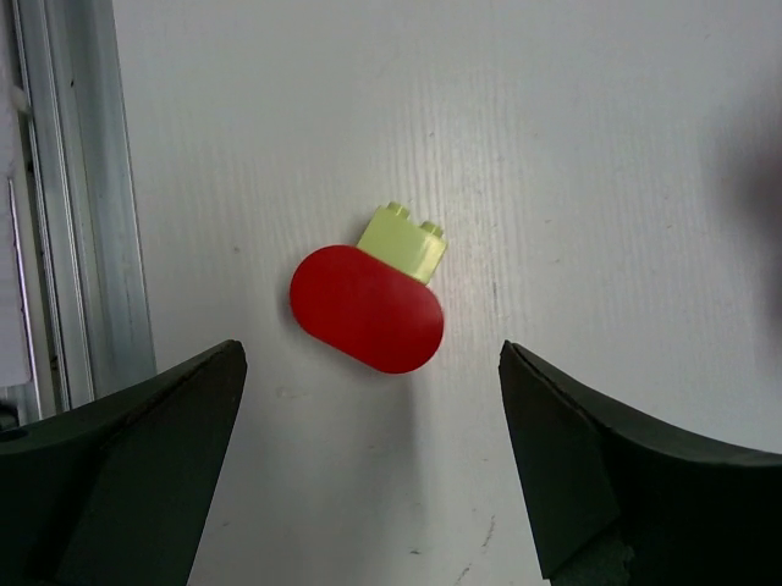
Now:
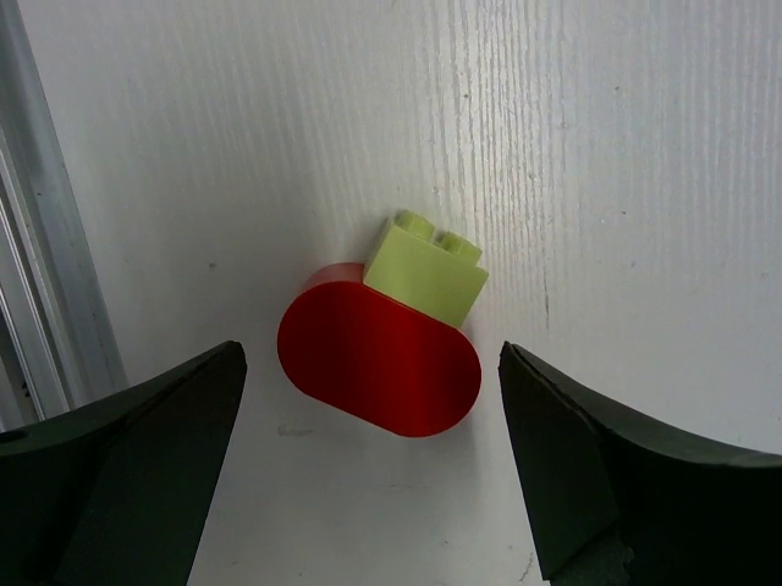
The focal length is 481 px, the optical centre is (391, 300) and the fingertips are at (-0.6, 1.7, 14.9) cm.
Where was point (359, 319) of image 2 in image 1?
[352, 273]
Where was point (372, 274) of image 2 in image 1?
[363, 241]
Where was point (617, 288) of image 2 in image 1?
[547, 278]
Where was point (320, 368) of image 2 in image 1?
[322, 311]
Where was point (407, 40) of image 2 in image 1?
[390, 97]
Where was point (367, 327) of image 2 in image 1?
[358, 280]
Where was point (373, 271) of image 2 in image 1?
[364, 239]
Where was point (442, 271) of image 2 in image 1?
[415, 241]
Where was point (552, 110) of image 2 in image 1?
[492, 147]
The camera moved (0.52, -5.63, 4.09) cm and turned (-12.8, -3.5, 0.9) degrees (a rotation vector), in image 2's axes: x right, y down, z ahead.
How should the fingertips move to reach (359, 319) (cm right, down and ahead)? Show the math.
Same point in image 1: (352, 273)
Lens distortion: small
With the camera's turn undone = (352, 273) rotated by (12.8, 3.5, -0.9) degrees = (379, 163)
Parallax in y = 163 - 319 = -156 px
Pixels from centre = 163 - 300 = -137 px
Depth = (focal length · move down - pixels from centre · move ahead) / parallax = (481 · (-5.63) - (-137) · 4.09) / (-156) = (-2708.03 - (-560.33)) / (-156) = -2147.7 / (-156) = 13.8 cm
Right of the camera = (x - centre x) · depth / focal length = (359 - 391) · 13.8 / 481 = -0.9 cm
Down from the camera = (y - centre y) · depth / focal length = (319 - 300) · 13.8 / 481 = 0.5 cm
From the fingertips = (right, down, depth) - fingertips = (-0.9, 0.5, 13.8) - (-0.6, 1.7, 14.9) = (-0.3, -1.2, -1.1) cm
Between the fingers? maybe
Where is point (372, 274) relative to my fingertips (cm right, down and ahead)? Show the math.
Same point in image 1: (363, 241)
Lens distortion: small
With the camera's turn undone = (363, 241) rotated by (12.8, 3.5, -0.9) degrees = (390, 127)
Parallax in y = 127 - 274 = -147 px
Pixels from centre = 127 - 300 = -173 px
Depth = (focal length · move down - pixels from centre · move ahead) / parallax = (481 · (-5.63) - (-173) · 4.09) / (-147) = (-2708.03 - (-707.57)) / (-147) = -2000.46 / (-147) = 13.6 cm
Right of the camera = (x - centre x) · depth / focal length = (372 - 391) · 13.6 / 481 = -0.5 cm
Down from the camera = (y - centre y) · depth / focal length = (274 - 300) · 13.6 / 481 = -0.7 cm
From the fingertips = (right, down, depth) - fingertips = (-0.5, -0.7, 13.6) - (-0.6, 1.7, 14.9) = (0.1, -2.4, -1.3) cm
Between the fingers? no
